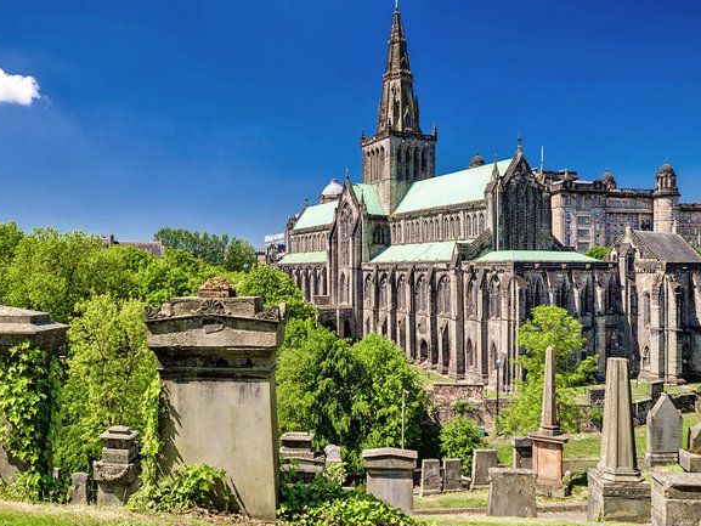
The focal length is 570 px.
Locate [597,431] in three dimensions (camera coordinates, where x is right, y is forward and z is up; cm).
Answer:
(1329, 3137, -912)

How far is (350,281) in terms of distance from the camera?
60.1 metres

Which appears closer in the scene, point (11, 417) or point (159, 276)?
point (11, 417)

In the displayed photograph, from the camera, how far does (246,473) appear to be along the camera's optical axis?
19.6 feet

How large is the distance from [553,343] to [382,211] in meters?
35.7

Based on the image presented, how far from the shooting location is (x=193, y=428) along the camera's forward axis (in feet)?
19.6

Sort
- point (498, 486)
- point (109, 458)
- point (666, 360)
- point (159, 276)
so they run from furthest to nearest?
point (666, 360), point (159, 276), point (498, 486), point (109, 458)

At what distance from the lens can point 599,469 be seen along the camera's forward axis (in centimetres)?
1171

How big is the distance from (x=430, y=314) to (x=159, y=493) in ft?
142

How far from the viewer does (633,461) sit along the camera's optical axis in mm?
11489

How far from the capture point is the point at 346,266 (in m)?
61.3

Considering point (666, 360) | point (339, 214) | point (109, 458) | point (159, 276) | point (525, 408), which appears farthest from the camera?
point (339, 214)

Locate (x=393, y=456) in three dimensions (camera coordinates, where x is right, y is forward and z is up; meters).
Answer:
(0.77, 10.46, -3.52)

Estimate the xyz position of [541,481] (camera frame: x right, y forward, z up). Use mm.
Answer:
(5064, 15398, -5819)

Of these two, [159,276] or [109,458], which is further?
[159,276]

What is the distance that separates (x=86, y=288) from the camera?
3149 centimetres

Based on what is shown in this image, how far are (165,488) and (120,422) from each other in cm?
1520

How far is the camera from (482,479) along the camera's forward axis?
58.2 ft

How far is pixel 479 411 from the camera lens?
33215 millimetres

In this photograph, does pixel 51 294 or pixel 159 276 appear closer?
pixel 51 294

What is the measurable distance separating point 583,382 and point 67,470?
114 ft

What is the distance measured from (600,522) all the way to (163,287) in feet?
104

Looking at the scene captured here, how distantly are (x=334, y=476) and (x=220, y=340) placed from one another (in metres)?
2.43
